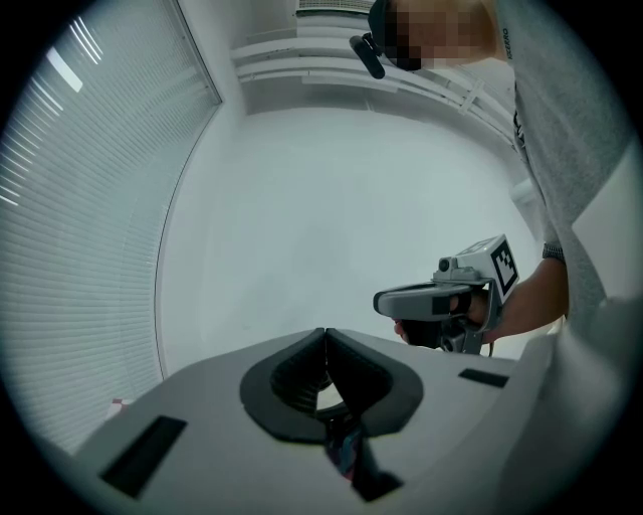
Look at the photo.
which of point column 350, row 318 and point column 379, row 172 does the camera see from farther away Answer: point column 379, row 172
Say the depth of point column 186, row 274. Answer: 59.6 centimetres
If I'm looking through this camera, how far away is point column 337, row 240? Answer: 76.6 centimetres
